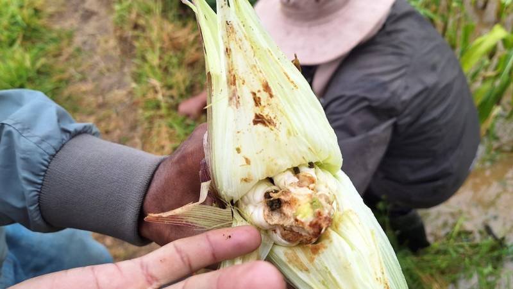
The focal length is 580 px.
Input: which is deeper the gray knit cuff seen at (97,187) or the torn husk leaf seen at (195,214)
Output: gray knit cuff
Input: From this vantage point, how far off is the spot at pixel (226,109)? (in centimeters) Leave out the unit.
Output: 29.8
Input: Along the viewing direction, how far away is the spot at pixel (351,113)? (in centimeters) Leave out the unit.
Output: 43.1
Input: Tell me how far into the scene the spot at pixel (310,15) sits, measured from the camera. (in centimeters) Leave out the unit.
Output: 45.2
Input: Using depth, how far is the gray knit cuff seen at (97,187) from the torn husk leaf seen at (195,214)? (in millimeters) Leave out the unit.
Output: 102
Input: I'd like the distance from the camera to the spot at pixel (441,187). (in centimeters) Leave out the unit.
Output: 49.1
